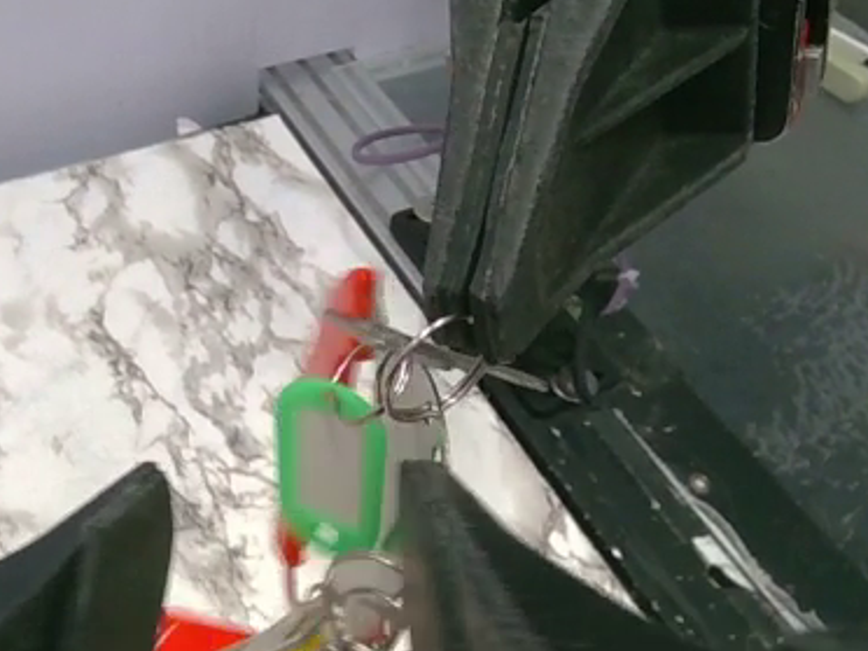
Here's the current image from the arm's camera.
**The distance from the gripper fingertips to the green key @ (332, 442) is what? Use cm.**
Approximately 1.6 centimeters.

